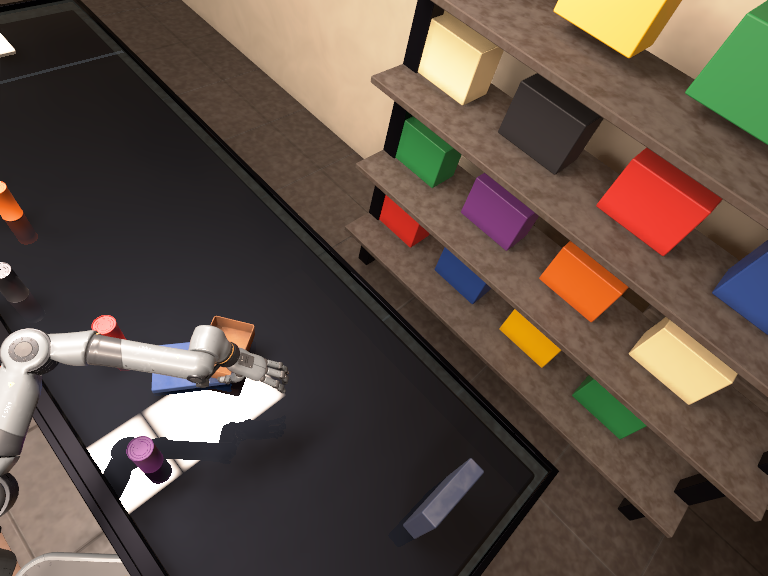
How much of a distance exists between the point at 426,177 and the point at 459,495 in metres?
1.46

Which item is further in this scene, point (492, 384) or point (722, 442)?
point (492, 384)

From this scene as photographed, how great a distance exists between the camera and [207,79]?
376.2 centimetres

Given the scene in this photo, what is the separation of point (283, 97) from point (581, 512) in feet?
11.53

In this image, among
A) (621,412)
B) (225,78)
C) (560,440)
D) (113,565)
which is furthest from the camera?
(225,78)

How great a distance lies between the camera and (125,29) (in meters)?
3.93

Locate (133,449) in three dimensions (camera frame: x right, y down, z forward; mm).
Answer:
(-638, 411, 1209)

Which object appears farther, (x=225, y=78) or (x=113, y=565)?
(x=225, y=78)

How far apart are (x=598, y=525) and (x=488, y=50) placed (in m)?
2.27

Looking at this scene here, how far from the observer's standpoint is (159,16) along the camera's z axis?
4.12 metres

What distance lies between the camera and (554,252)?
7.061 feet

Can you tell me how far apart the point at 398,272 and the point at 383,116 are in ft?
4.20

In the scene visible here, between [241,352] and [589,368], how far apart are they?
132.3cm

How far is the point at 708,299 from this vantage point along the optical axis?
152.4 centimetres

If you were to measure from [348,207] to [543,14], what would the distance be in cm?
192.0

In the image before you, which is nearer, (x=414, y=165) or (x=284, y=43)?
(x=414, y=165)

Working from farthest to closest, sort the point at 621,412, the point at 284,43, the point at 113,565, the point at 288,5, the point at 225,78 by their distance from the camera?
the point at 225,78, the point at 284,43, the point at 288,5, the point at 621,412, the point at 113,565

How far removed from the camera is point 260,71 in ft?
12.95

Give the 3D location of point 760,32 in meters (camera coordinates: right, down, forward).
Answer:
(0.901, -0.612, 1.137)

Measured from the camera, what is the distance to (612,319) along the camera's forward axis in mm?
1994

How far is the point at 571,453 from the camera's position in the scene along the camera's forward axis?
2570 millimetres

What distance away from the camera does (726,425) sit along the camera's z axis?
1.81 metres

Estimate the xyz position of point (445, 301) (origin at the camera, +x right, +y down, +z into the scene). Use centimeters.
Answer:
(31.7, 7.0, 244.6)
